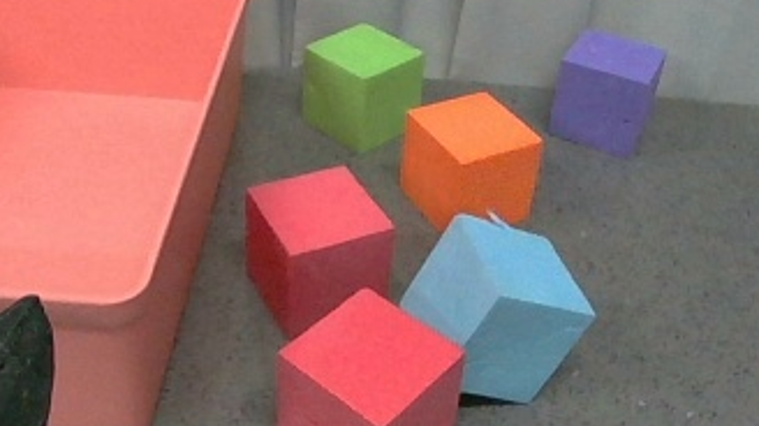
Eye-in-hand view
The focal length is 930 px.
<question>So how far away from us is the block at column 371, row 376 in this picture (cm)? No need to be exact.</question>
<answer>approximately 39 cm</answer>
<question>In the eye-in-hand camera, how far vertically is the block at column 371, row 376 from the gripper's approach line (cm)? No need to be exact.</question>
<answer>down: 21 cm</answer>
